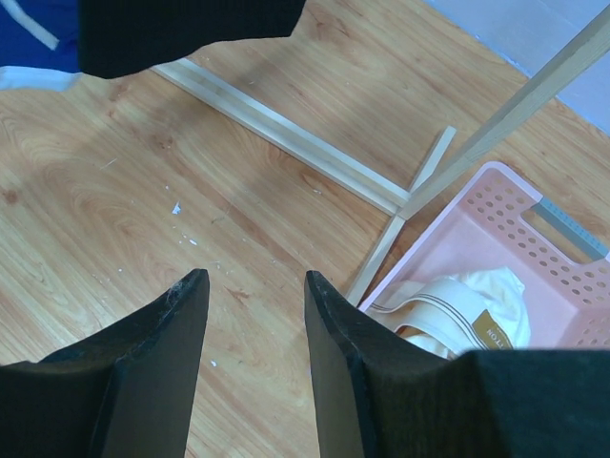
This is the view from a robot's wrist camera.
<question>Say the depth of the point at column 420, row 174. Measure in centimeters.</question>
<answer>about 48.5 centimeters</answer>
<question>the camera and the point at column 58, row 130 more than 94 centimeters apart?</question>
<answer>no</answer>
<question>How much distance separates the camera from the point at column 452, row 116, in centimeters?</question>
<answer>about 55.0 centimeters</answer>
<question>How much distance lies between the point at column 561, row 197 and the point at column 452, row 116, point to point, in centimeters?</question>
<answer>about 16.9 centimeters</answer>
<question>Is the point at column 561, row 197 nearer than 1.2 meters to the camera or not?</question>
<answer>yes</answer>
